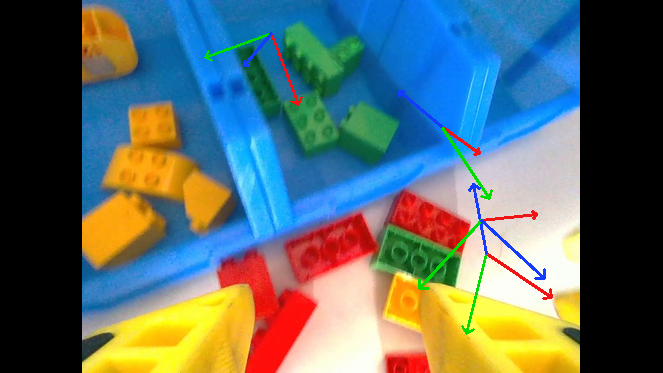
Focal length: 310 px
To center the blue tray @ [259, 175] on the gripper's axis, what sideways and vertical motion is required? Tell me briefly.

Jog 0.038 m to the left and 0.010 m up.

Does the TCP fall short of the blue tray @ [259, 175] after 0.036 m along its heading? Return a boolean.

true

